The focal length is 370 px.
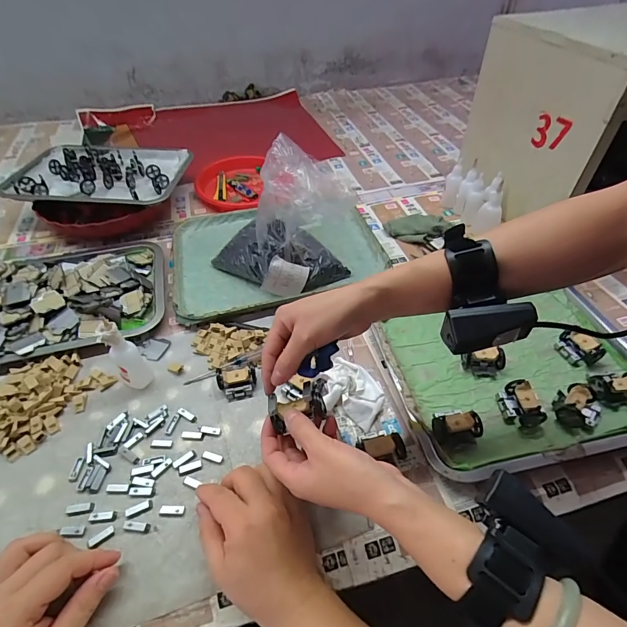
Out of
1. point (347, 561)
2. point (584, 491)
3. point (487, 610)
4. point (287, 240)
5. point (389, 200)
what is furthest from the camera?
point (389, 200)

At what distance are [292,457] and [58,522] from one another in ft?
0.82

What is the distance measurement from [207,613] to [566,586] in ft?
0.92

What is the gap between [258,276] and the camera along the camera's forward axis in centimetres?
56.7

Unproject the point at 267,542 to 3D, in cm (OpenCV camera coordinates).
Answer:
(-3.7, 18.2, 29.3)

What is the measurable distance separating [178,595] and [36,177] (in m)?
0.75

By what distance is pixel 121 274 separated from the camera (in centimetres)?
57.5

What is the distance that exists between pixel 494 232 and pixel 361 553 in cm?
31.0

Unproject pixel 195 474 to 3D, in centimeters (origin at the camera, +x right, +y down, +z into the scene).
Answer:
(-12.6, 17.2, 39.3)

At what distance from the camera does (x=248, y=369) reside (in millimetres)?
458

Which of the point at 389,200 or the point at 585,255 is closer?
the point at 585,255

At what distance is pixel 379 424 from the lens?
42.3 cm

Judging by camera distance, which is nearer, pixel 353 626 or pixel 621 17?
pixel 353 626

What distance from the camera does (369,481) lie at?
0.26m

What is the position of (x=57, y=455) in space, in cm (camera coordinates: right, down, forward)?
(-28.7, 15.9, 41.3)

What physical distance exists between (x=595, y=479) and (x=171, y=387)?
488mm

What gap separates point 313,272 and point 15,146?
0.96 m

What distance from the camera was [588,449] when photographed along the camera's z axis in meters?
0.38

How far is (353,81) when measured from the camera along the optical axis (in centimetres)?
246.3

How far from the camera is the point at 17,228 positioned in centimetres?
71.9

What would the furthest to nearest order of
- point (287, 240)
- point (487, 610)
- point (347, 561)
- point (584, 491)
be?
point (287, 240) > point (584, 491) > point (347, 561) > point (487, 610)

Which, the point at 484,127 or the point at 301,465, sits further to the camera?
the point at 484,127

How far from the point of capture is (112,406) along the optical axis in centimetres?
45.4
